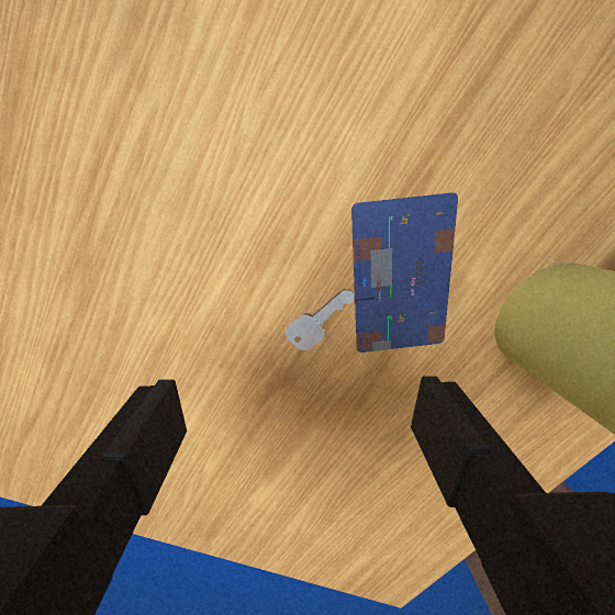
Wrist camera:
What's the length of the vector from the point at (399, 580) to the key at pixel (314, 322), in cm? roughly 29.2 centimetres
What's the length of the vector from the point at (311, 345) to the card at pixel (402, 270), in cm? roughly 6.6 centimetres
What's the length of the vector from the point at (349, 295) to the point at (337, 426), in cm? roughly 9.7 centimetres
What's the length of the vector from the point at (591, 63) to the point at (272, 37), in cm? roughly 13.9 centimetres
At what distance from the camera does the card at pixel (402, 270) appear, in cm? roughly 14.7 centimetres
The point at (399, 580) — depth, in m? roughly 0.260 metres
